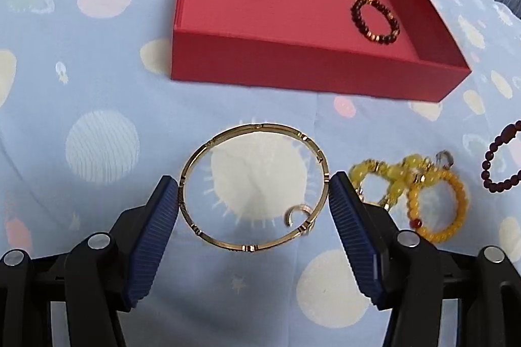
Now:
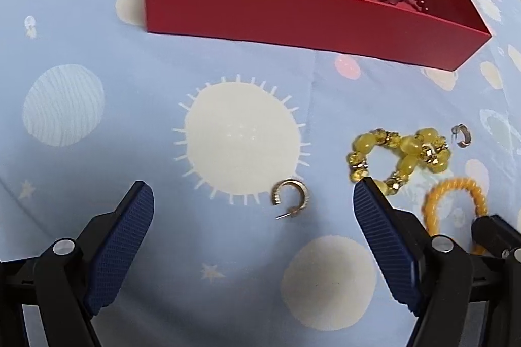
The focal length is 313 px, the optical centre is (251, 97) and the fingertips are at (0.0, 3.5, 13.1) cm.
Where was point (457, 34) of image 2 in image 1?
[440, 73]
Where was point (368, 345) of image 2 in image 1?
[369, 338]
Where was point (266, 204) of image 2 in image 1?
[280, 226]
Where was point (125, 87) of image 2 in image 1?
[156, 131]
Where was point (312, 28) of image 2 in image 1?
[314, 75]
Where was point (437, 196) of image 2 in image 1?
[423, 214]
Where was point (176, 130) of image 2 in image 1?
[204, 168]
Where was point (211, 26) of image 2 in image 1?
[228, 75]
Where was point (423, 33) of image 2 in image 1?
[410, 75]
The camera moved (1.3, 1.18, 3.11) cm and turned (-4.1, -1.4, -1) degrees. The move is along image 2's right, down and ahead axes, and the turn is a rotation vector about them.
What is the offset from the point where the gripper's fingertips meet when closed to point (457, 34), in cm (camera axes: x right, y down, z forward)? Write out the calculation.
Same point in image 1: (440, 73)
Lens distortion: too large to triangulate
Depth by eye ≈ 18.1 cm
Right of the camera ≈ 14.4 cm
Down from the camera ≈ -4.4 cm
Offset = (right, down, depth) − fingertips = (14.4, -4.4, 18.1) − (0.0, 3.5, 13.1) = (14.4, -7.9, 5.0) cm
Between the fingers? no
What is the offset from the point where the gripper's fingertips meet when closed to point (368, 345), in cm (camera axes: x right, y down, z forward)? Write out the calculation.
Same point in image 1: (369, 338)
Lens distortion: too large to triangulate
Depth by eye ≈ 11.2 cm
Right of the camera ≈ 5.9 cm
Down from the camera ≈ 12.5 cm
Offset = (right, down, depth) − fingertips = (5.9, 12.5, 11.2) − (0.0, 3.5, 13.1) = (5.9, 9.0, -1.9) cm
Between the fingers? no
